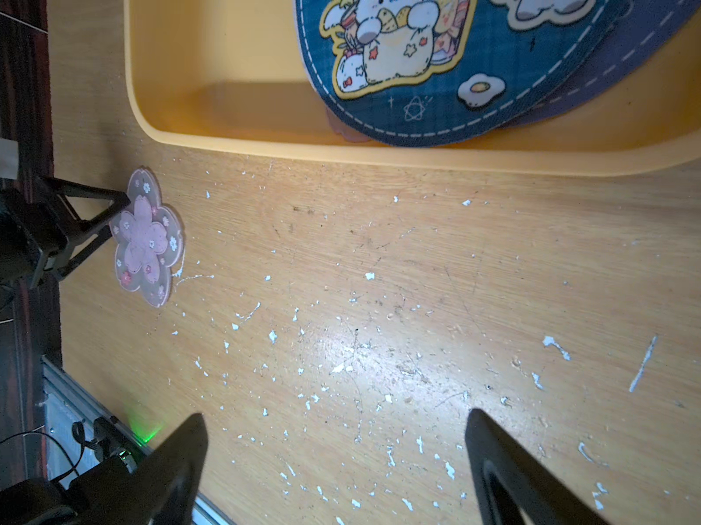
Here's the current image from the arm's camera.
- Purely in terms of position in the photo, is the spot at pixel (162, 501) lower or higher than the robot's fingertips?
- lower
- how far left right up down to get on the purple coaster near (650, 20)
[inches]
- 5.8 inches right and 4.7 inches up
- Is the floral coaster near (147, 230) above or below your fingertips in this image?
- above
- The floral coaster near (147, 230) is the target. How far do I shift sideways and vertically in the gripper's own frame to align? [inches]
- 8.5 inches left and 1.6 inches down
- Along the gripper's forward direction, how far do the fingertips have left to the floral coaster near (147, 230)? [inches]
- 10.5 inches
